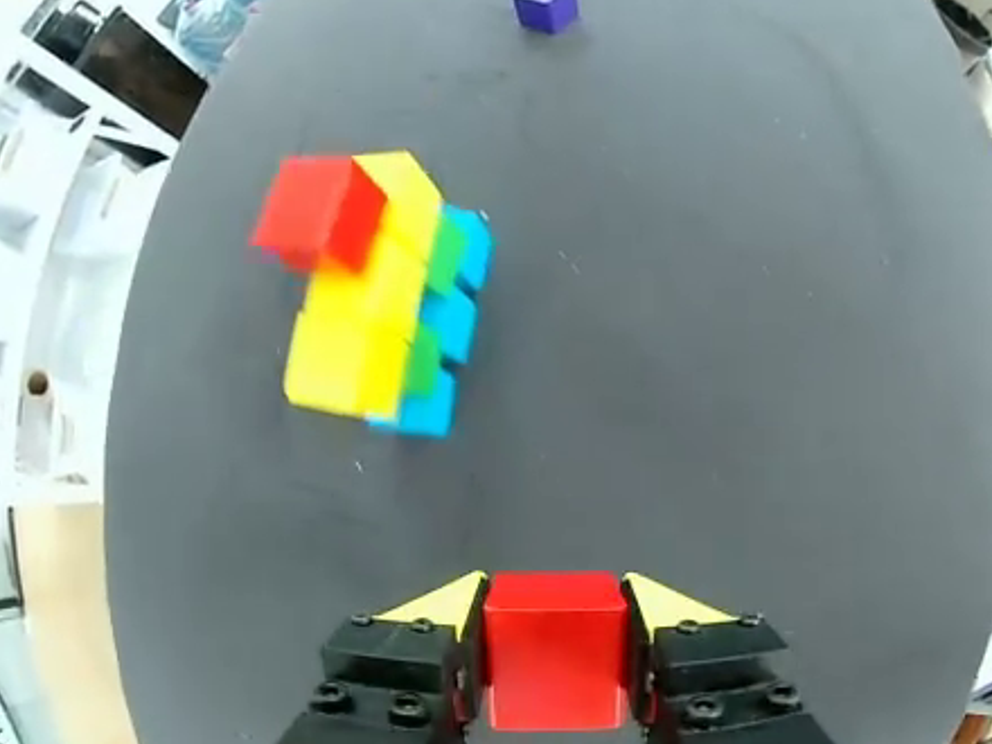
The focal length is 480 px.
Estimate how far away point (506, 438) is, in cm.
22.6
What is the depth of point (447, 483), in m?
0.228
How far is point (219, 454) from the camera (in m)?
0.250
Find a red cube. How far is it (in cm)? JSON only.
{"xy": [555, 625], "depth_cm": 9.1}
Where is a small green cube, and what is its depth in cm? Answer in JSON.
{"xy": [424, 361], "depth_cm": 18.8}
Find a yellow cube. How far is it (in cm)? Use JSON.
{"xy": [413, 199], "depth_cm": 15.6}
